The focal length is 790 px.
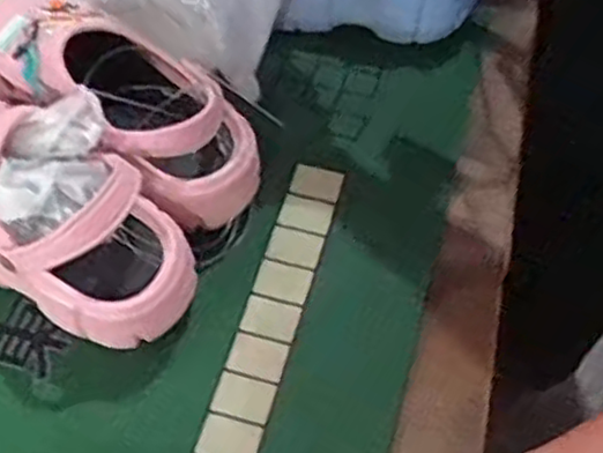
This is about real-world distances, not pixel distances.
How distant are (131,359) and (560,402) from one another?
0.875 m

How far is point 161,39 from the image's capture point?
25.57 inches

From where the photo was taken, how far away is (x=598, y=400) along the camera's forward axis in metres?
1.222

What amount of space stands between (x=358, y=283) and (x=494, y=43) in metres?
0.290

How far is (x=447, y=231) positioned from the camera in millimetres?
616

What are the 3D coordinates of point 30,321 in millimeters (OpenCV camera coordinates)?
(-194, 68, 567)

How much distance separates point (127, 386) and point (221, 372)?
6.5 centimetres

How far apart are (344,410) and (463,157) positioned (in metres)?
0.235

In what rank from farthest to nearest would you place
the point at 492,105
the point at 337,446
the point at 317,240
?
the point at 492,105, the point at 317,240, the point at 337,446

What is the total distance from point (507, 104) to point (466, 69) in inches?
1.89

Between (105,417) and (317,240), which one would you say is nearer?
(105,417)

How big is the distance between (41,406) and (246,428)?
0.142m

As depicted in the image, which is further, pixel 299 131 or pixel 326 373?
pixel 299 131

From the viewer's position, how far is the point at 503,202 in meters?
0.635

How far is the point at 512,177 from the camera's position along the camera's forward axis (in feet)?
2.153

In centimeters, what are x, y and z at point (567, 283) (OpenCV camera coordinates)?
(35.1, 7.5, 104.7)

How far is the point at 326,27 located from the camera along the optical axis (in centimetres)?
72.8

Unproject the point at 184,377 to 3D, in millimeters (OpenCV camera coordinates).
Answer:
(-80, 103, 541)

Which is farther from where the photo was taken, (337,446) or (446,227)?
(446,227)

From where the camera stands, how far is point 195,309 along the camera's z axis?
0.548 meters

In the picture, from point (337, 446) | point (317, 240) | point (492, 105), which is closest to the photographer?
point (337, 446)

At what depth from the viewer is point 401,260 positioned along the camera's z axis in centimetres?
60.3

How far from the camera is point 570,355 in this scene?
3.859 ft
